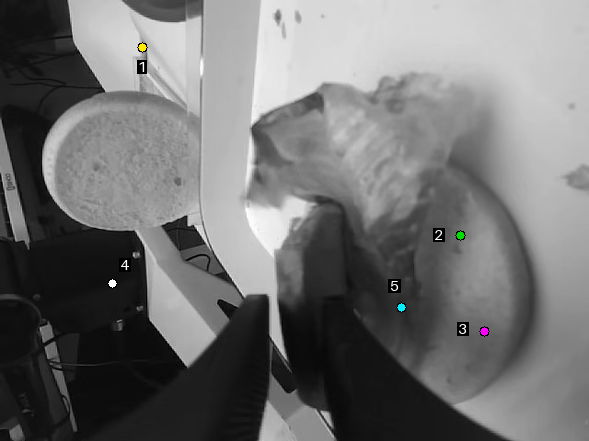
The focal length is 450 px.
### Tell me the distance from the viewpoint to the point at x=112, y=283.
~0.418 metres

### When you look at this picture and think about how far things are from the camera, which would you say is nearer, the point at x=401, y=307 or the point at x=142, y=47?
The point at x=401, y=307

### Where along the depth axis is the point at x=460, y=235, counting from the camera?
~0.119 metres

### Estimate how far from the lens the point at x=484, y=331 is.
~0.120 metres

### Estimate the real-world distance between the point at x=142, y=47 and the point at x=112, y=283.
~0.212 metres

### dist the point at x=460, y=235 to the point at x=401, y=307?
~0.025 metres

